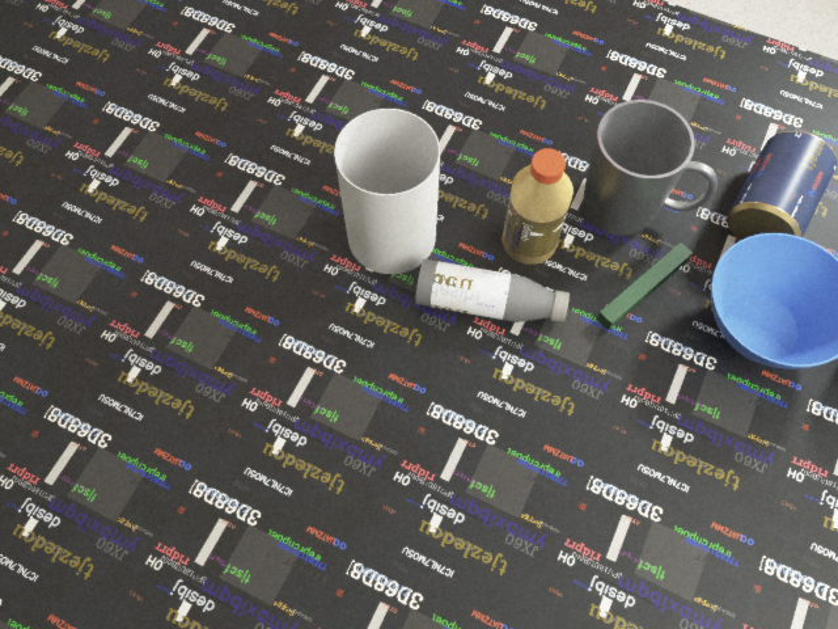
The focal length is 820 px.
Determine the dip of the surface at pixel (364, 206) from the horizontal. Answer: approximately 90°
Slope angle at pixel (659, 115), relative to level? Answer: approximately 89°
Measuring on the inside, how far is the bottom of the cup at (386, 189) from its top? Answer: approximately 14.5 centimetres
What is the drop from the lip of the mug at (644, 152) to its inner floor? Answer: approximately 11.1 centimetres
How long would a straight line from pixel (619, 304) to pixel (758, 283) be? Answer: approximately 14.6 centimetres
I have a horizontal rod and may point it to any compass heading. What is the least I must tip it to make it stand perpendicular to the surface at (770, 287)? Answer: approximately 33°
